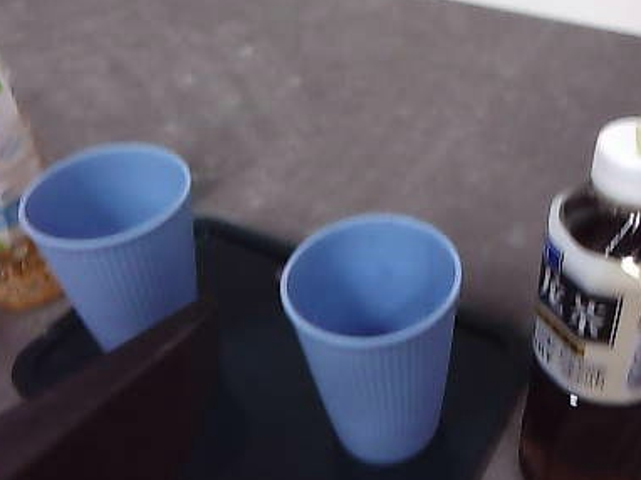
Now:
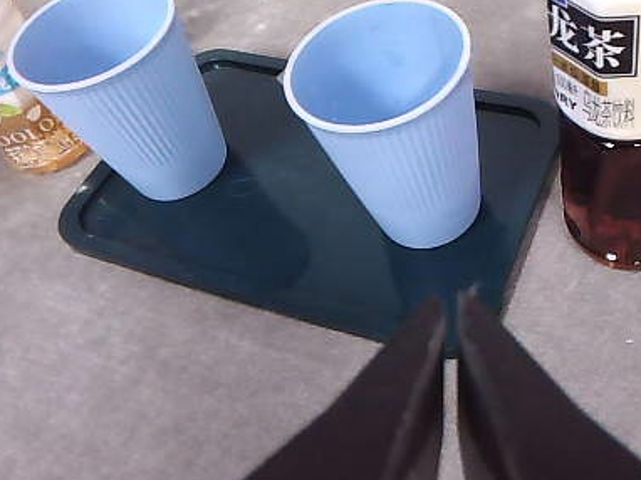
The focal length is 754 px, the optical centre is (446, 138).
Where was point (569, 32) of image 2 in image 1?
[557, 294]
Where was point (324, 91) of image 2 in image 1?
[316, 294]
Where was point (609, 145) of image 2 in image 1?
[577, 402]
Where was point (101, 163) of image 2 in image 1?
[71, 311]
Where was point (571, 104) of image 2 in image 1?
[546, 355]
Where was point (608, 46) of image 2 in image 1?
[591, 317]
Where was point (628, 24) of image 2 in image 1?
[612, 304]
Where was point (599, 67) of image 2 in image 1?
[580, 334]
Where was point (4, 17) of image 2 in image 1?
[23, 160]
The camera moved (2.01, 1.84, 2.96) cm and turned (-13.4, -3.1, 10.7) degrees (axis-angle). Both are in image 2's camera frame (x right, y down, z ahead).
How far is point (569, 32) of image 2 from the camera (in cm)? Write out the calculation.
Same point in image 1: (557, 294)
Lens distortion: small
With the camera's turn undone = (557, 294) rotated by (13.4, 3.1, -10.7) degrees = (607, 90)
Shift in y = 90 − 32 = 58 px
Pixels from centre = 90 − 138 = -48 px
Depth = (focal length × move down − pixels from centre × move ahead) / shift = (754 × 1.84 − (-48) × 2.96) / 58 = (1387.36 − (-142.08)) / 58 = 1529.44 / 58 = 26.4 cm
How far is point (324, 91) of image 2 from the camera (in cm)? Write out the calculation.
Same point in image 1: (316, 294)
Lens distortion: small
With the camera's turn undone = (316, 294) rotated by (13.4, 3.1, -10.7) degrees = (374, 133)
Shift in x = 374 − 324 = 50 px
Pixels from centre = 374 − 446 = -72 px
Depth = (focal length × move right − pixels from centre × move ahead) / shift = (754 × 2.01 − (-72) × 2.96) / 50 = (1515.54 − (-213.12)) / 50 = 1728.66 / 50 = 34.6 cm
